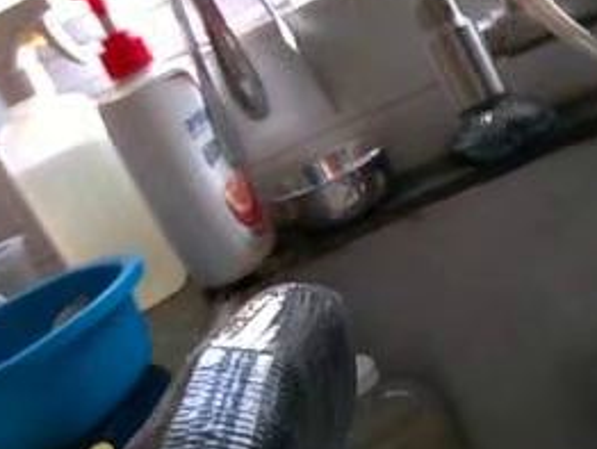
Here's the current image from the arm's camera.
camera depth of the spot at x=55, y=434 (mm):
432
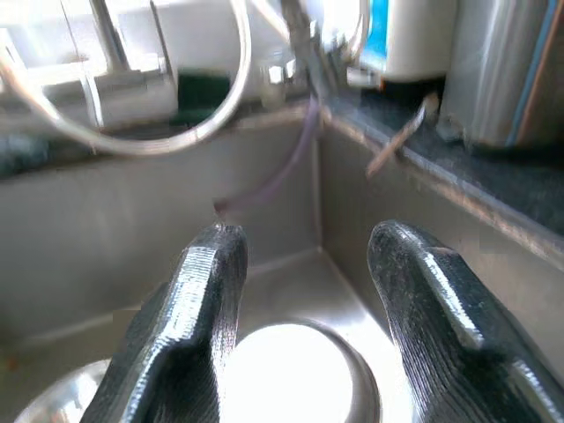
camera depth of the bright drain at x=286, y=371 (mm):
377
